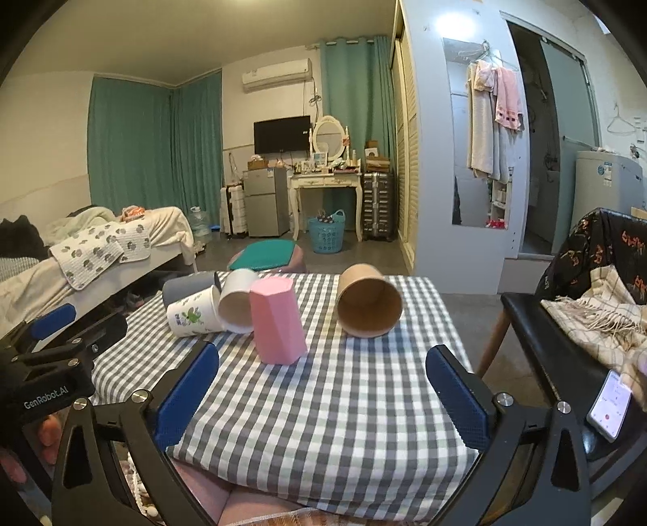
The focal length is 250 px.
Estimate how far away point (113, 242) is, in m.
1.015
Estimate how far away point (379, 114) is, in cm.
240.1
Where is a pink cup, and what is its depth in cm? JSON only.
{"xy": [279, 338], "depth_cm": 27.6}
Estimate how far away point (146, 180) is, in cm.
268.3
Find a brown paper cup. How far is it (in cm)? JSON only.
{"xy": [369, 304], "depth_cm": 38.6}
